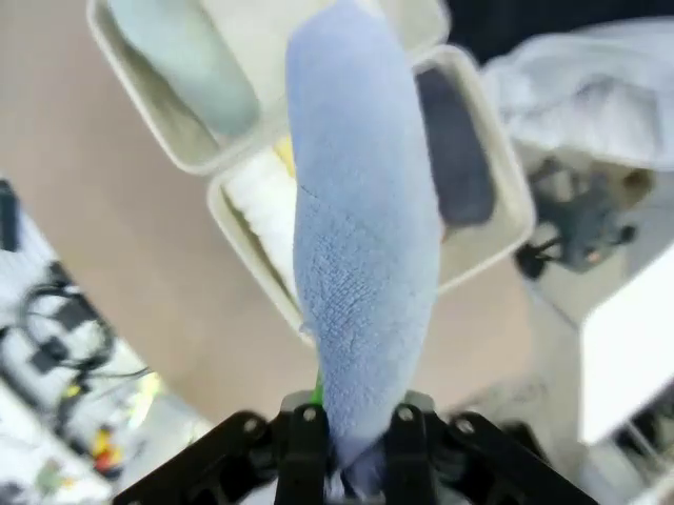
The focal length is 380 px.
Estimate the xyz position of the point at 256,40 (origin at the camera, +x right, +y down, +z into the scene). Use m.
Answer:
(-0.096, -0.260, 0.390)

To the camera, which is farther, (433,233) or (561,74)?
(561,74)

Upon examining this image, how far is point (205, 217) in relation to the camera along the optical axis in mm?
477

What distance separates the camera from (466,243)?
435mm

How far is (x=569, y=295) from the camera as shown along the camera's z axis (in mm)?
1823

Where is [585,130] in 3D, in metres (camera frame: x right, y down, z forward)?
(0.307, -0.163, 0.388)

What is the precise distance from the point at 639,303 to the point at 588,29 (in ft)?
2.292

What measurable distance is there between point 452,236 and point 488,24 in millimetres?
273

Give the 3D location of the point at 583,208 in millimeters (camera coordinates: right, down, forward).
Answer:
(845, -184, 1123)

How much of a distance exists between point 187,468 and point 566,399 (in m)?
2.894

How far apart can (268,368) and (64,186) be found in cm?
41.5

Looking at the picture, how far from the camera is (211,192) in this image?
1.075 ft

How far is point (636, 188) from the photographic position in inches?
52.64

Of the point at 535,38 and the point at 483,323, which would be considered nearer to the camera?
the point at 535,38

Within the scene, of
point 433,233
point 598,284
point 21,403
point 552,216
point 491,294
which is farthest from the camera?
point 598,284

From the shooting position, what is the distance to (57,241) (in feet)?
1.492

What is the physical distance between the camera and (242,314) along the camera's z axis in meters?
0.543

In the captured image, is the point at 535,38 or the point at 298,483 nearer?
the point at 298,483

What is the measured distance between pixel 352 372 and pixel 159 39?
0.321 metres

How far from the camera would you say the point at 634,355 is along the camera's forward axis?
0.778 meters

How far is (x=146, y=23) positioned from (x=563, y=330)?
7.686 ft

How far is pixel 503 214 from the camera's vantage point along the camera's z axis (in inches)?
16.56

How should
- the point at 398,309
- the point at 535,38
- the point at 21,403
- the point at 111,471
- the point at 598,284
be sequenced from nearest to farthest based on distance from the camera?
the point at 398,309
the point at 535,38
the point at 21,403
the point at 111,471
the point at 598,284
